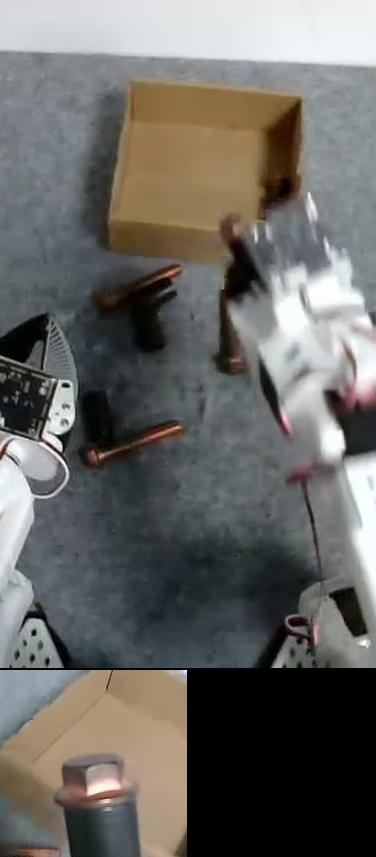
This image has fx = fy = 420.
[request] Who is nearer to the camera, the point at (x=136, y=693) or the black sleeve at (x=102, y=852)?
[reply] the black sleeve at (x=102, y=852)
[request] Taking depth into account, what's the distance between the bolt at (x=93, y=779) and the black sleeve at (x=102, y=852)?
[reply] roughly 1.8 cm
[request] Next, the distance between the point at (x=179, y=689) and the point at (x=23, y=751).
[reply] roughly 13.8 cm
[request] how much deeper in the frame is the point at (x=23, y=751) than the bolt at (x=93, y=779)
[reply] roughly 18.8 cm
[request] Report the depth value at the point at (x=120, y=790).
[reply] roughly 10.1 cm
